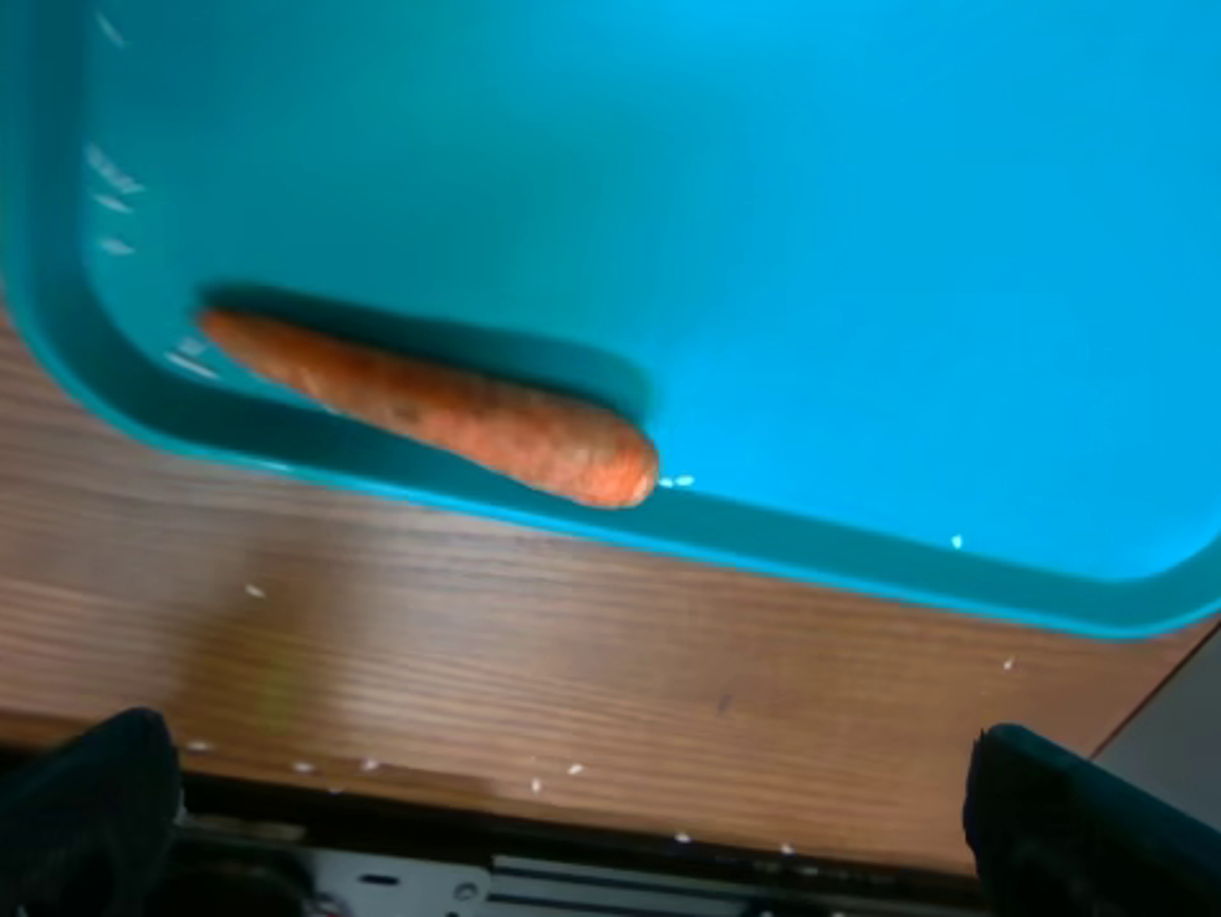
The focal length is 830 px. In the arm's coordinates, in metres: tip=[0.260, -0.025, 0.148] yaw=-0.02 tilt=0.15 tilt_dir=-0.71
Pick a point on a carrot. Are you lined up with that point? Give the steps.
Carrot: pixel (547, 438)
Where the gripper would land: (509, 293)
Gap right in the image ≈ 0.008 m
Gap up in the image ≈ -0.033 m
Image right, in the arm's axes = (cos(yaw), sin(yaw)) = (cos(-0.02), sin(-0.02)) = (1.000, -0.020)
Image up, in the arm's axes = (-sin(yaw), cos(yaw)) = (0.020, 1.000)
Move = gap right · image right + gap up · image up = 0.008 · (1.000, -0.020) + (-0.033) · (0.020, 1.000) = (0.007, -0.033) m
Target = tip + move = (0.260, -0.025) + (0.007, -0.033) = (0.267, -0.058) m
Length of the move = √(0.007² + (-0.033)²) = 0.034 m
Lined up (within 0.02 m)? 0.034 ≥ 0.02, so no
